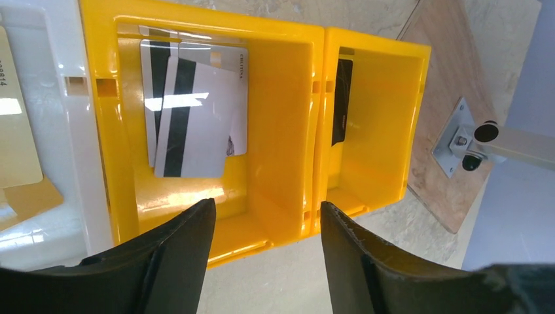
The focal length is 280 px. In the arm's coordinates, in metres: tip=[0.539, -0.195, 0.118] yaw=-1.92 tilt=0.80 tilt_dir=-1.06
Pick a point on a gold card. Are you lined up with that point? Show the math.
Gold card: pixel (19, 166)
Spot straight below the gripper: (204, 163)
Gap right in the picture ≈ -0.107 m
Gap up in the picture ≈ 0.016 m
Picture right, in the arm's axes = (cos(yaw), sin(yaw)) = (cos(-1.92), sin(-1.92)) = (-0.342, -0.940)
Picture up, in the arm's axes = (-sin(yaw), cos(yaw)) = (0.940, -0.342)
Move = gap right · picture right + gap up · picture up = -0.107 · (-0.342, -0.940) + 0.016 · (0.940, -0.342) = (0.052, 0.095) m
Goal = tip + move = (0.539, -0.195) + (0.052, 0.095) = (0.591, -0.100) m
Length of the move = √(0.052² + 0.095²) = 0.108 m
Lined up (within 0.02 m)? 0.108 ≥ 0.02, so no
